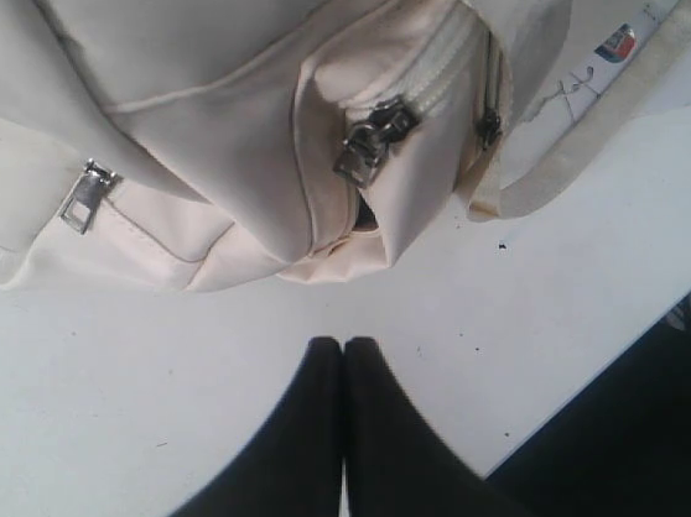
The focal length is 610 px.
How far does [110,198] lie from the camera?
22.2 cm

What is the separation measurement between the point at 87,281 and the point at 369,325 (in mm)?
124

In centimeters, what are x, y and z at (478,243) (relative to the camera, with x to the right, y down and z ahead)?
(6.5, -0.8, 29.9)

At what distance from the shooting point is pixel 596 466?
29.6cm

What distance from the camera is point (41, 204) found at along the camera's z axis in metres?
0.24

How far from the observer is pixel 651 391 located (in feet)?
1.02

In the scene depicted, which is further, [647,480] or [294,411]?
[647,480]

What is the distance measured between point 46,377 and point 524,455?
0.21 m

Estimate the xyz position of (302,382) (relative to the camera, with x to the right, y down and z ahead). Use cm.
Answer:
(-0.7, 2.0, 9.8)

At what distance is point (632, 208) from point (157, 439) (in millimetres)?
253

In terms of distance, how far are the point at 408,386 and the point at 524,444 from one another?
0.06m

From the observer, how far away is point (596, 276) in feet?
1.00

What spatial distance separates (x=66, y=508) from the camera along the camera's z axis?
9.90 inches

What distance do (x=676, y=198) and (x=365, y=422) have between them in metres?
0.29

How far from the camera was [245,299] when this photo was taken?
0.910ft

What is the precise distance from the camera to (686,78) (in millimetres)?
330

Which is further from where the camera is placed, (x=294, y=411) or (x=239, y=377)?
(x=239, y=377)

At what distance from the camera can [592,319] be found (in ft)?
0.99

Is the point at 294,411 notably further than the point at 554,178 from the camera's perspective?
No

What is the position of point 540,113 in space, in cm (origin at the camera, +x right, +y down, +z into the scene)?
(10.0, -7.5, 31.3)
